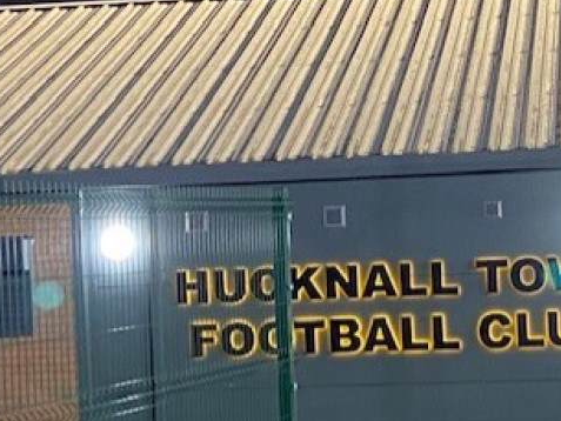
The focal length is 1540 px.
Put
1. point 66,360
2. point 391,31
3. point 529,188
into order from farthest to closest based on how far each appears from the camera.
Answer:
point 391,31 → point 529,188 → point 66,360

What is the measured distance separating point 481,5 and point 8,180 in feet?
25.9

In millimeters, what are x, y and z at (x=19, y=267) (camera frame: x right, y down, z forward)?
(-1514, 332, 9019)

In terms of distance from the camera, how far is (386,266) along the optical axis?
15.1 meters

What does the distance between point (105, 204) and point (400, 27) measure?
44.6 feet

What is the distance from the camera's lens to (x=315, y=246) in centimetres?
1522

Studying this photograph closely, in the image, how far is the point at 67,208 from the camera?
7.14 metres

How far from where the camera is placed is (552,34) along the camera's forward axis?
19052mm

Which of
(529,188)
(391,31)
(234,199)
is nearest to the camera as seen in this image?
(234,199)

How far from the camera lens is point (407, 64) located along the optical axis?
726 inches

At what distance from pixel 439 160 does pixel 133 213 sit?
7.72 m

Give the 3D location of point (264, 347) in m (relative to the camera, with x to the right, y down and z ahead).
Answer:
(-0.10, 0.80, 8.93)

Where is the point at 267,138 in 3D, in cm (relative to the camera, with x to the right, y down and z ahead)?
(-13, -75, 1596)

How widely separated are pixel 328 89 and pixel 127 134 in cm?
245

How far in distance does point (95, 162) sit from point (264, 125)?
1.88 metres

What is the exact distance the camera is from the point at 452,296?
1502 cm

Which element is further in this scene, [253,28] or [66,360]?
[253,28]

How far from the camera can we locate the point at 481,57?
1838cm

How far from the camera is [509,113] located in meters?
15.9

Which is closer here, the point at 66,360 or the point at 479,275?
the point at 66,360

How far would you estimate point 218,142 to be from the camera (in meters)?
16.0

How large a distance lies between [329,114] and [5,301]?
990 cm

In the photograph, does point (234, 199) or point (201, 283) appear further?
point (201, 283)
